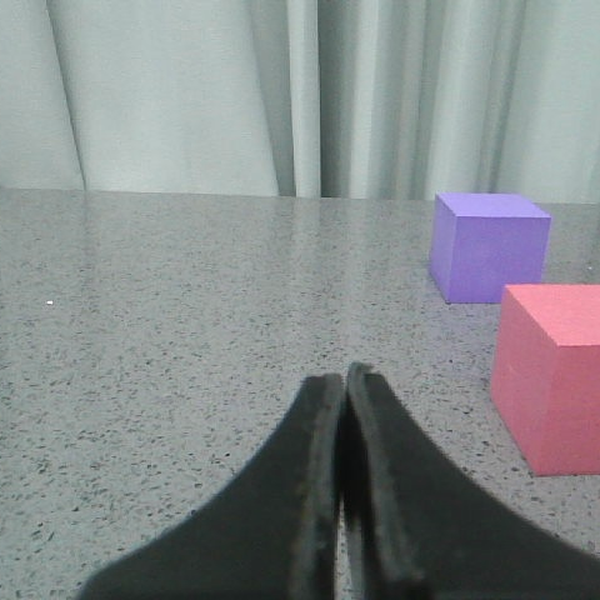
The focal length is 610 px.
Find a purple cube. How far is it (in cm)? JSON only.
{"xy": [489, 236], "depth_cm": 38.7}
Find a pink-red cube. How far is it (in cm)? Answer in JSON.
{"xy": [598, 375], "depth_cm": 23.2}
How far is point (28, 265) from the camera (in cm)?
43.6
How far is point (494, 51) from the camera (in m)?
0.638
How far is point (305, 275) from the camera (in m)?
0.439
